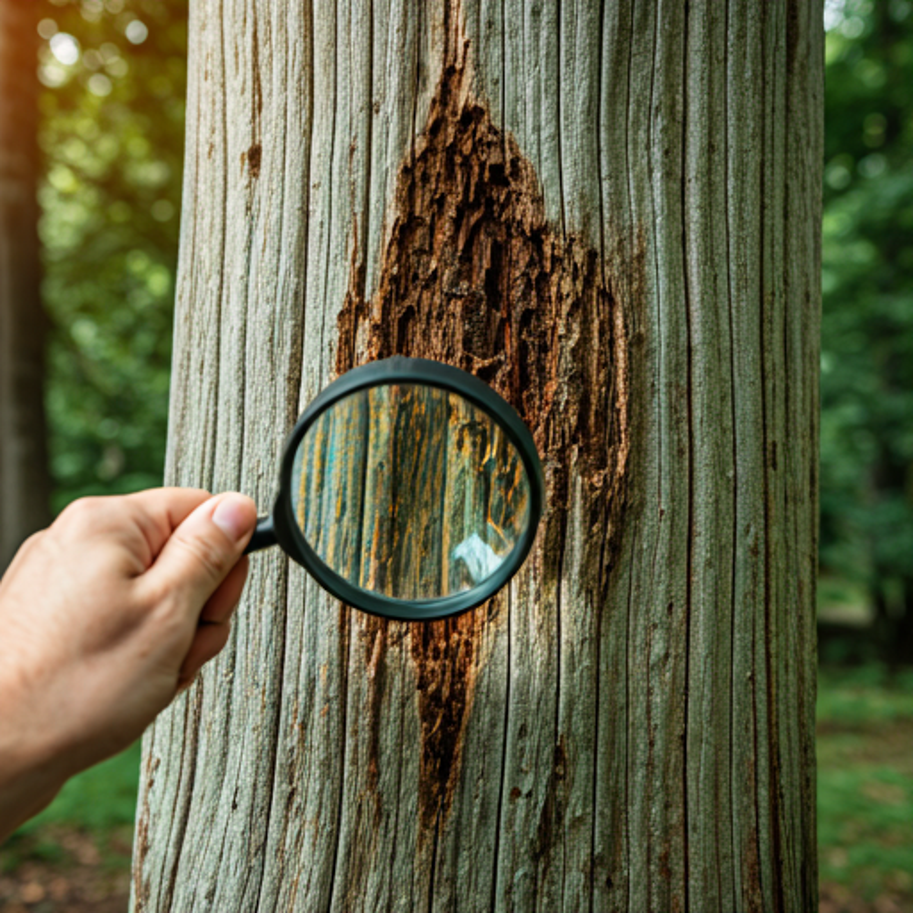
1. Let me know whether the magnifying glass exceeds 6 centimetres in width. Yes or no?
Yes
2. How wide is the black lens rim, so I know how far to open the claw (cm)?
Around 8.7 centimetres
3. how far the black lens rim @ x=434, y=380 from the magnifying glass @ x=407, y=489
[cm]
Around 5.4 centimetres
